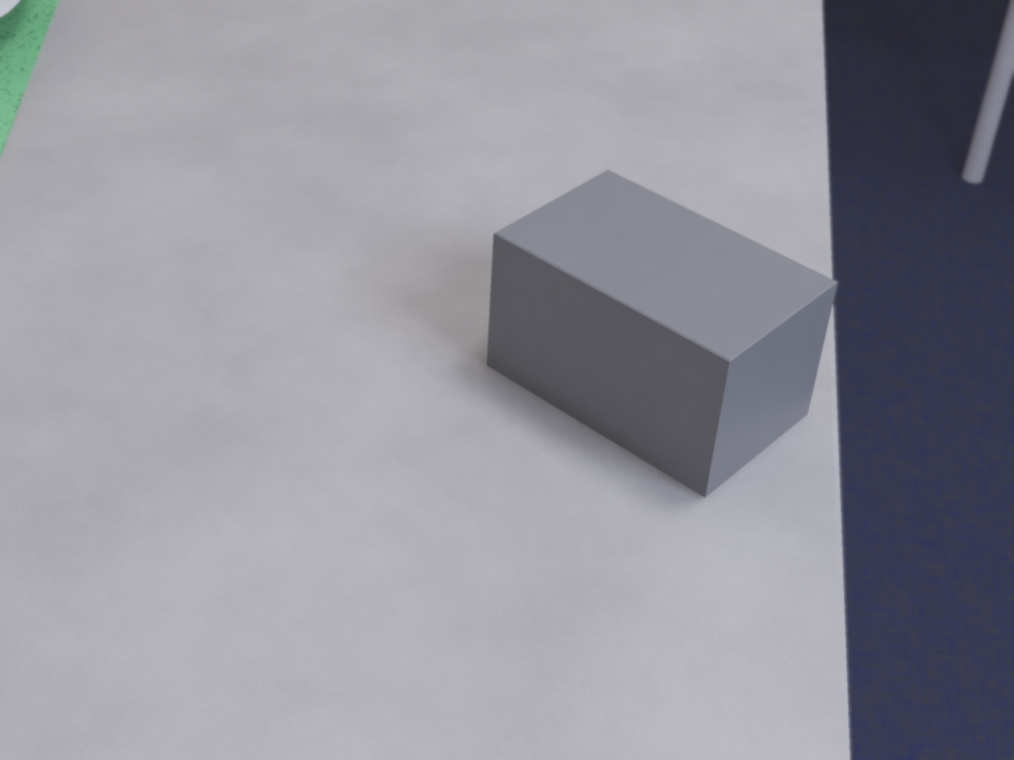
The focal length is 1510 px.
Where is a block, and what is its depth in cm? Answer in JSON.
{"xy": [656, 327], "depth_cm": 40.9}
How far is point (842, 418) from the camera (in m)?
1.712
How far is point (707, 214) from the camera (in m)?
0.545
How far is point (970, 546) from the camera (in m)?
1.559
